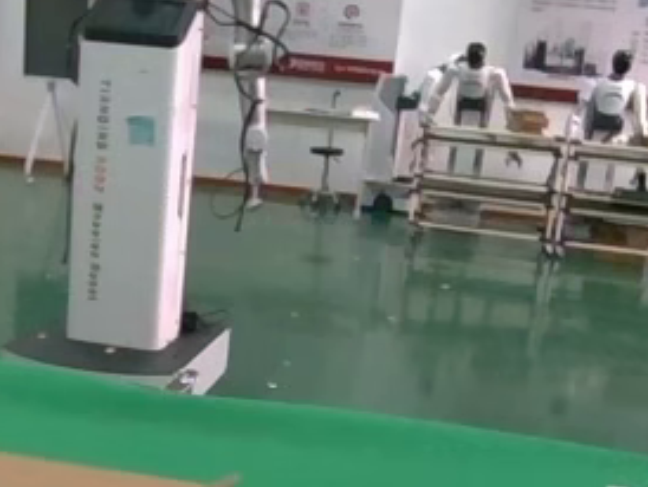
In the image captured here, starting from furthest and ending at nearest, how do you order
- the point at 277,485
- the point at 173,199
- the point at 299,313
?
1. the point at 299,313
2. the point at 173,199
3. the point at 277,485

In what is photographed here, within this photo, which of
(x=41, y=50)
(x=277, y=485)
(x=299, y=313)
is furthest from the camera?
(x=41, y=50)

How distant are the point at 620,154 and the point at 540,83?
0.974 metres

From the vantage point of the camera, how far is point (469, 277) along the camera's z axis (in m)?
5.143

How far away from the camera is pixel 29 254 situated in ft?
15.780

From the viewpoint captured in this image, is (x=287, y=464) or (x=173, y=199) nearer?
(x=287, y=464)

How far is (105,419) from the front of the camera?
0.751 meters

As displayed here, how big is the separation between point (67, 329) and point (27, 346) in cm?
19.0

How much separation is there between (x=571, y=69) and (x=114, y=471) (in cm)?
641.1

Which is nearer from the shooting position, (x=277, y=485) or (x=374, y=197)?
(x=277, y=485)

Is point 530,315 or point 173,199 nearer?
point 173,199

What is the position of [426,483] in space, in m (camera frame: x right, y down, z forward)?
(0.077, 0.181, 0.689)

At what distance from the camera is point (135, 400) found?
793mm

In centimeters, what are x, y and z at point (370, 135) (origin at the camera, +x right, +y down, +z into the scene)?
(31.6, -74.3, 669.1)

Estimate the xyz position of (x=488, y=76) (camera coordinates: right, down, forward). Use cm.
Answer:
(107.6, -108.5, 633.3)

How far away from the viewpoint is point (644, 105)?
6199 millimetres

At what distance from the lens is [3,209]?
580.0cm

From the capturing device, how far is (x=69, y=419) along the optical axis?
0.744 metres

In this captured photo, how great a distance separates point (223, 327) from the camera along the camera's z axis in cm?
297.6

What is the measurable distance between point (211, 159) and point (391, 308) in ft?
8.326

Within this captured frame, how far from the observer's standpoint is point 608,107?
19.945 ft

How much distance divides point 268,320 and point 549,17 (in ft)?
12.091

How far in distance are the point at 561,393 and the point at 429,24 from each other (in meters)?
3.866
